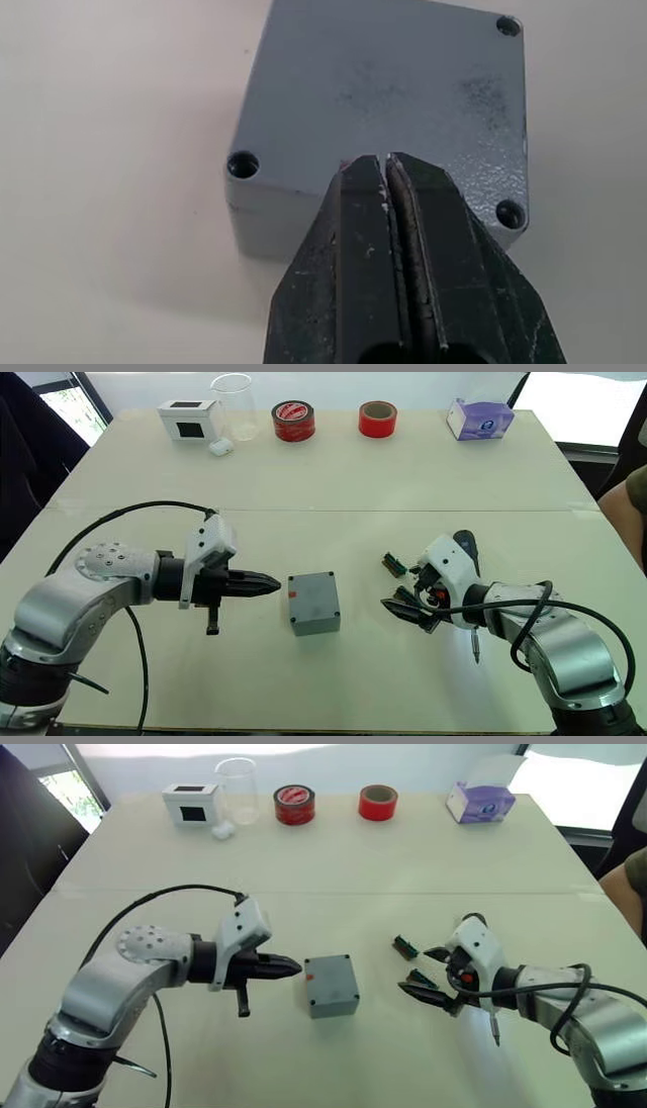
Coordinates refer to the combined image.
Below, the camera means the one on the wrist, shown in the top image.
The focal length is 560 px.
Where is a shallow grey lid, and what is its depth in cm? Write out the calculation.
Position in the image: (395, 90)
Edge pixels: (239, 117), (525, 117)
Size in pixels = 525 - 239 = 286 px
Physical size ≈ 7.2 cm
Distance = focal length × physical size / size in pixels = 560 × 7.2 / 286 = 14.1 cm
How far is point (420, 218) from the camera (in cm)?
7.0
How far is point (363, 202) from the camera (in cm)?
7.4
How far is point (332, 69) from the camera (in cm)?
14.3
